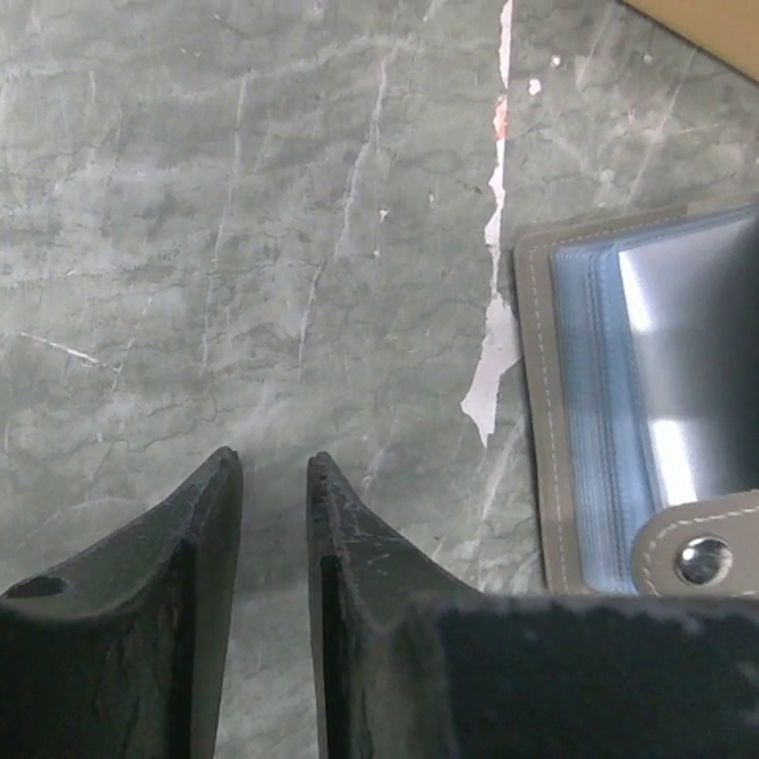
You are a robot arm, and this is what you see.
The side of the gripper that the card holder at (x=699, y=449) is on is the right.
The z-distance from the camera to the card holder at (x=699, y=449) is 15.5 centimeters.
